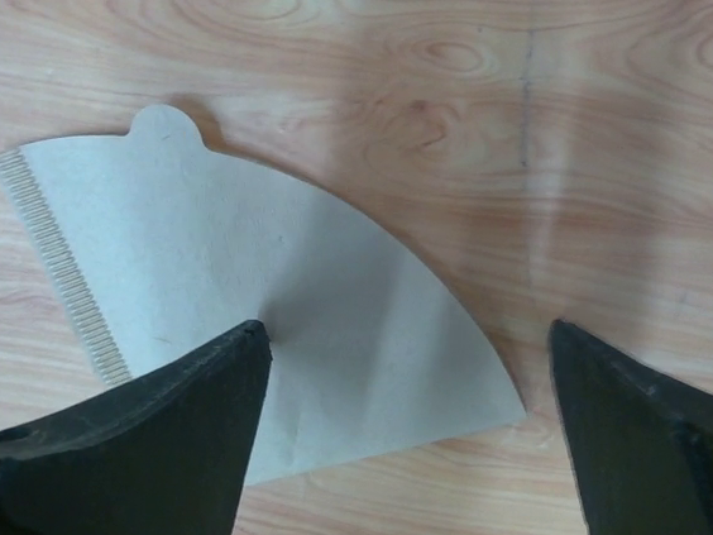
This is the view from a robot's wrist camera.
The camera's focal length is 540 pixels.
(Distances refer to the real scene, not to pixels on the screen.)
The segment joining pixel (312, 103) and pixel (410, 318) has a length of 62 millimeters.
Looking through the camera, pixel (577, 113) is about 128 millimeters away.
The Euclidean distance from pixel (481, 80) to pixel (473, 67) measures 3 millimeters.
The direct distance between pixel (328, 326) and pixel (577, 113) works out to 87 millimeters.
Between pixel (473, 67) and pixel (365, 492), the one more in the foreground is pixel (473, 67).
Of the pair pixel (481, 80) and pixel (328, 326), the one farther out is pixel (328, 326).
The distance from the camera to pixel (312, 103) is 137 millimeters.
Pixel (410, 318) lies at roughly 150 millimeters from the camera.
